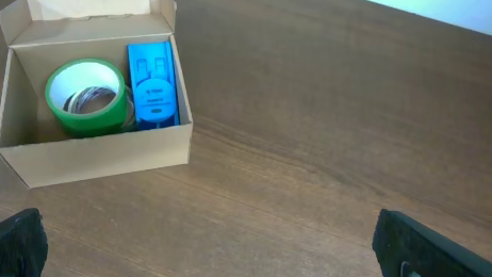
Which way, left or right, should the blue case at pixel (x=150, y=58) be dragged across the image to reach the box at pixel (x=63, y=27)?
Left
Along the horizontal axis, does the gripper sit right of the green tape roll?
Yes
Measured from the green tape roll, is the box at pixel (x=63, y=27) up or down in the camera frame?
Up
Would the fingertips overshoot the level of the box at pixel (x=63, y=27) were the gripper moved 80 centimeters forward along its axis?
Yes
